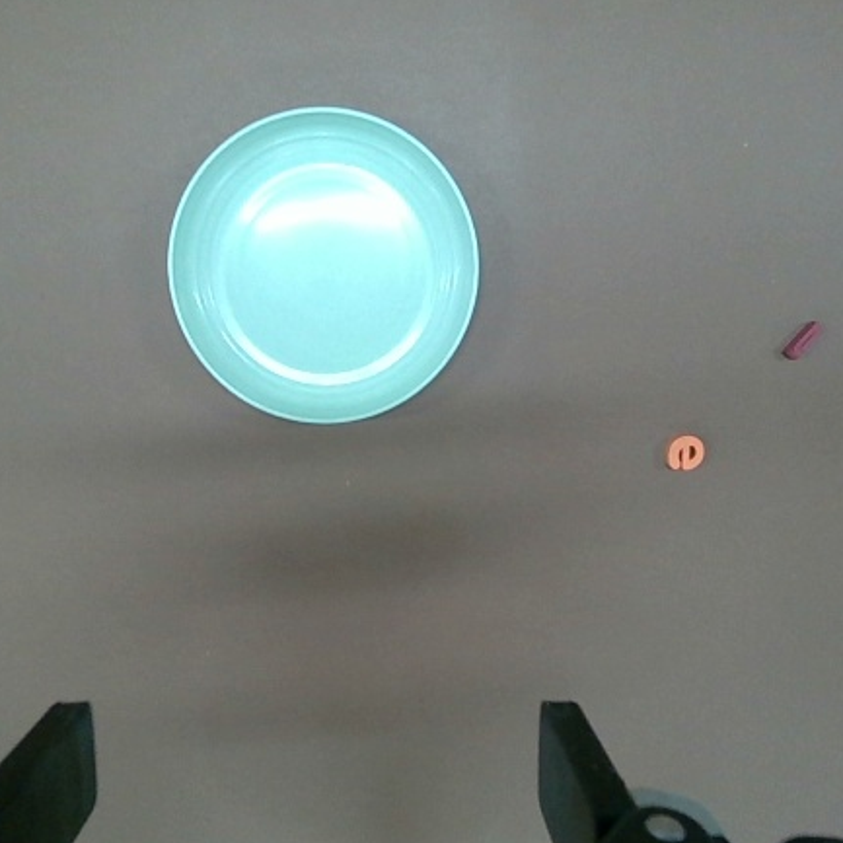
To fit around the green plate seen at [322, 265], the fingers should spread 0.20 m.
